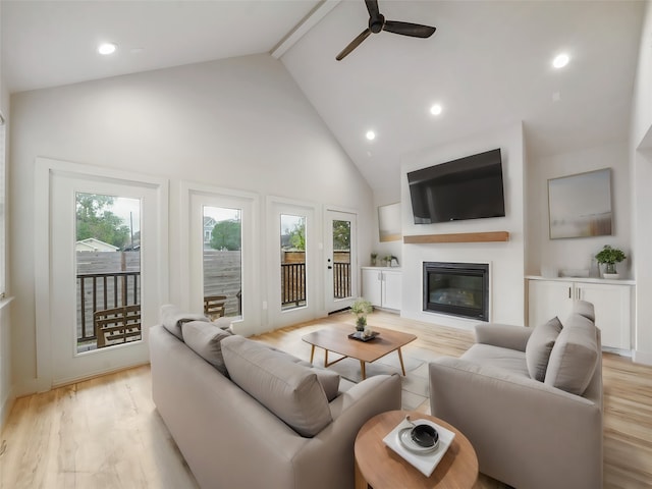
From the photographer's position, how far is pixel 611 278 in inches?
133

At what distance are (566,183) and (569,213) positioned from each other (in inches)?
16.0

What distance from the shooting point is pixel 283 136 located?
449 centimetres

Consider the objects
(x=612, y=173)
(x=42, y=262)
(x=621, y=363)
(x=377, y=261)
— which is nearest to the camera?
(x=42, y=262)

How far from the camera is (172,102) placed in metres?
3.34

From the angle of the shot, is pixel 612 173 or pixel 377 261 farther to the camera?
pixel 377 261

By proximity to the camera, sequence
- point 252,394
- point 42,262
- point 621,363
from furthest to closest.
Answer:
1. point 621,363
2. point 42,262
3. point 252,394

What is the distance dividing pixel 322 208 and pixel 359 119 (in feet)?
5.28

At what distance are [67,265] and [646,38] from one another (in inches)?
217

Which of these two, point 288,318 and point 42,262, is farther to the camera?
point 288,318

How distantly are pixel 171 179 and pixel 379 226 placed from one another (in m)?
4.01

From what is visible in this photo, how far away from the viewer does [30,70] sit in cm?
226

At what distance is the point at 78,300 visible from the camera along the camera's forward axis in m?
2.76

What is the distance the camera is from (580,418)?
1.23 meters

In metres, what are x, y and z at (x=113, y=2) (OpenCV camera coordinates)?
(-1.45, -1.66, 1.94)

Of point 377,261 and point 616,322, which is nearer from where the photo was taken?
point 616,322

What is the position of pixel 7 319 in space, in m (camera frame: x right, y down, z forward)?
(-2.58, 0.61, 2.30)

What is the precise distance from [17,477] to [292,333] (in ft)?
9.24

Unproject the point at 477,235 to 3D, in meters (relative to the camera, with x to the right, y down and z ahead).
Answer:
(2.14, -0.12, 4.02)

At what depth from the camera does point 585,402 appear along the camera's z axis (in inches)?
48.7

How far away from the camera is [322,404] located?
1.11 m

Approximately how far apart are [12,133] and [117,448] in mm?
2678

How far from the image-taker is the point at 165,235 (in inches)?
127
